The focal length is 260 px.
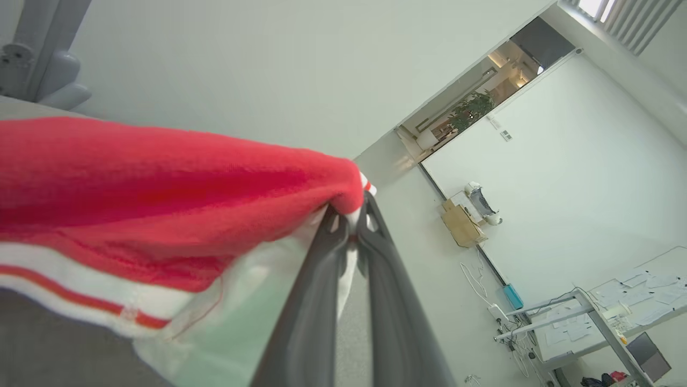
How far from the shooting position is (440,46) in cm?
85.9

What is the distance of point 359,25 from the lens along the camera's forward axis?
66.4 centimetres

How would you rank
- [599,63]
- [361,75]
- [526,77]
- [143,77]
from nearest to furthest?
[143,77] < [361,75] < [599,63] < [526,77]

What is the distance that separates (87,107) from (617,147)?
4.418 meters

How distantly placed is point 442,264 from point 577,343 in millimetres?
1427

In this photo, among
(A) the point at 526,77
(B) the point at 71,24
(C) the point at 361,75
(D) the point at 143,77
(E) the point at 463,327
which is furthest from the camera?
(A) the point at 526,77

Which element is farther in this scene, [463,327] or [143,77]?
[463,327]

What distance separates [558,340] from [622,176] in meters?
1.989

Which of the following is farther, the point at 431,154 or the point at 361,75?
the point at 431,154

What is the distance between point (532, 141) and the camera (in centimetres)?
336.0

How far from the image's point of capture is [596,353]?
2.294 meters

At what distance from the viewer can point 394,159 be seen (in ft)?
10.844

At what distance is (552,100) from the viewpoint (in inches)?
129.47

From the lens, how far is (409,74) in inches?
35.81

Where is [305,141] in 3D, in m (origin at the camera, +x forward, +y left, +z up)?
(0.969, 0.139, 0.164)

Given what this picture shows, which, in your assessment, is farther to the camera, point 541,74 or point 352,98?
point 541,74

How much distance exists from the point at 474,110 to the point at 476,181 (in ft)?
3.611

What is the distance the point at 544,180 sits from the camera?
325.2 centimetres

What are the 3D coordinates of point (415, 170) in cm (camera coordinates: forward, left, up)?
(377.4, -103.6, 22.2)

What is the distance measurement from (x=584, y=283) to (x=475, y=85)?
2.975 metres

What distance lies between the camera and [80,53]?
447 millimetres

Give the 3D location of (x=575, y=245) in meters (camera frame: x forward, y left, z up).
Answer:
(3.023, -2.744, -0.710)

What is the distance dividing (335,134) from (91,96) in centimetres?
69.8
